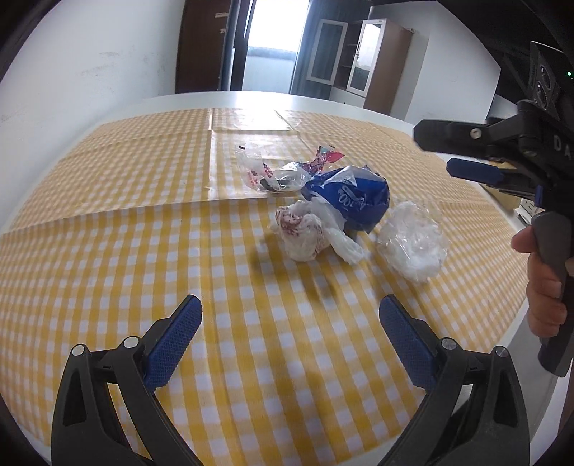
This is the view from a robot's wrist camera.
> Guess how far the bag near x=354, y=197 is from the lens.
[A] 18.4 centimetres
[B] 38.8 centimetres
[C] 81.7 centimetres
A
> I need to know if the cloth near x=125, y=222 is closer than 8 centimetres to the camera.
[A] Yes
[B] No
B
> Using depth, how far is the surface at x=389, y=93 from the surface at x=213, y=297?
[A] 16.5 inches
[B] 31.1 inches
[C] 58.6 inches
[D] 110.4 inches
D
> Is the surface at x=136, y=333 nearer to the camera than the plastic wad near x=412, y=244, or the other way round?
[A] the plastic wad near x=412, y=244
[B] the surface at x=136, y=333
B
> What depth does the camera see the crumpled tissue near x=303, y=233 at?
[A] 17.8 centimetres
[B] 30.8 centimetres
A
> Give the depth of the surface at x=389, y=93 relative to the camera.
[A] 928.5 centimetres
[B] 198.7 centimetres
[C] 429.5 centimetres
B
